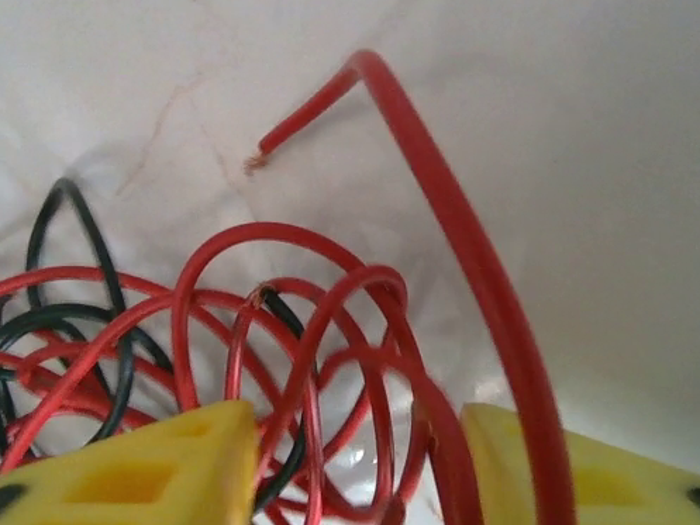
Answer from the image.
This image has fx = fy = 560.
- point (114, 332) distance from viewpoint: 5.2 in
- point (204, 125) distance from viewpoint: 4.7 in
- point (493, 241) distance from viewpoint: 3.8 in
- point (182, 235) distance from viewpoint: 5.2 in
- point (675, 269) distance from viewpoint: 3.3 in
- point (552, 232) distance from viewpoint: 3.6 in
